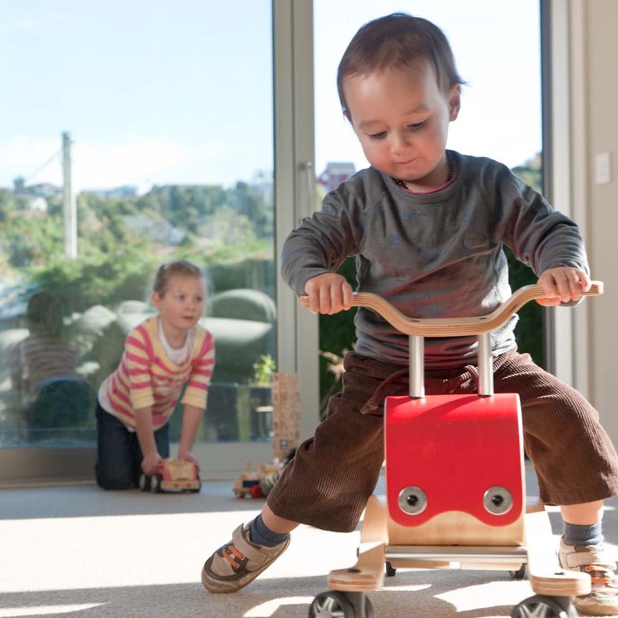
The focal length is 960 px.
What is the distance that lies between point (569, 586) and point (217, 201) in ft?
7.87

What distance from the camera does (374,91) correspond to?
1.27 m

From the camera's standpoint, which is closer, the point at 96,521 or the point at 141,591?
the point at 141,591

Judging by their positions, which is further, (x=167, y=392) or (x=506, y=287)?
(x=167, y=392)

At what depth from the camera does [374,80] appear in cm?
128

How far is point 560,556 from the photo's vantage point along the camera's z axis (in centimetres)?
134

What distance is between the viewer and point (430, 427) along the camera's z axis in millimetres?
1116

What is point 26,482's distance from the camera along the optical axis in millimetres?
3018

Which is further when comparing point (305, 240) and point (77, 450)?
point (77, 450)

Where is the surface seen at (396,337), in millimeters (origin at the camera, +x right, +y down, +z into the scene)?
(128, 41, 1400)

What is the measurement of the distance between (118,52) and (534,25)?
1572 mm

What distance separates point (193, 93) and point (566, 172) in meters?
1.33

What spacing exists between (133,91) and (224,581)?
87.0 inches

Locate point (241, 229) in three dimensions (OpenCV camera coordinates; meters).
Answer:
(-0.23, -0.27, 3.30)

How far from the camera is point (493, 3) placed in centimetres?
371

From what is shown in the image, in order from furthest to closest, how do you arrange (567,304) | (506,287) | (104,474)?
(104,474), (506,287), (567,304)

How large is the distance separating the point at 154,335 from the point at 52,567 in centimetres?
147

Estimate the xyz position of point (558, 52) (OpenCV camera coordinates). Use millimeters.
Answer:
(892, -914, 3418)

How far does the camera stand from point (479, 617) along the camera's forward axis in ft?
4.01

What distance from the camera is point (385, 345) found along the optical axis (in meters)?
1.41

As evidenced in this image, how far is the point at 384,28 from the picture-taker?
1.34 metres

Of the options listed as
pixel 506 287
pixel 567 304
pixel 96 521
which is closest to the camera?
pixel 567 304

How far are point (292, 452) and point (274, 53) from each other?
4.68 feet
